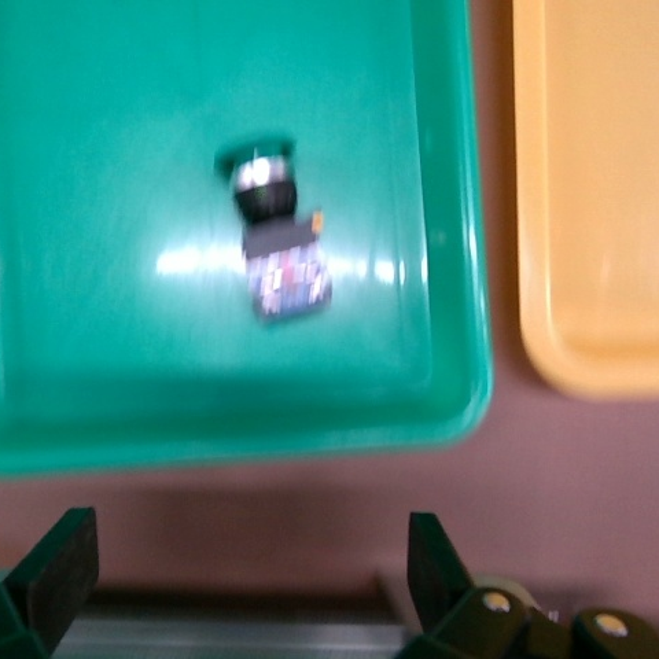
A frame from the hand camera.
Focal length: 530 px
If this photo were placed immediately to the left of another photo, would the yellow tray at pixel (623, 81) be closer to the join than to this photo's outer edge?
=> yes
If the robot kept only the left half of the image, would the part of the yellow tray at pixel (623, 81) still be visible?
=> no
